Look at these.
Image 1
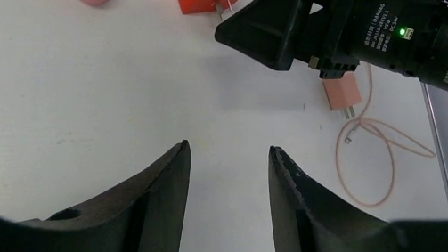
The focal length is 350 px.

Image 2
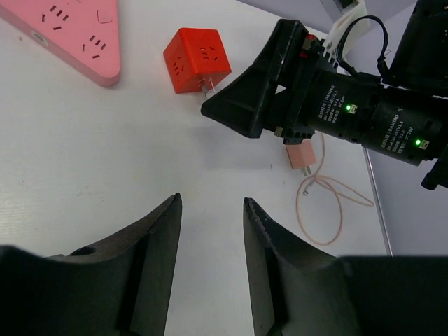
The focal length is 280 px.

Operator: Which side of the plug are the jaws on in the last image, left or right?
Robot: left
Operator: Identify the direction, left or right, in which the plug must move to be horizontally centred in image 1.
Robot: left
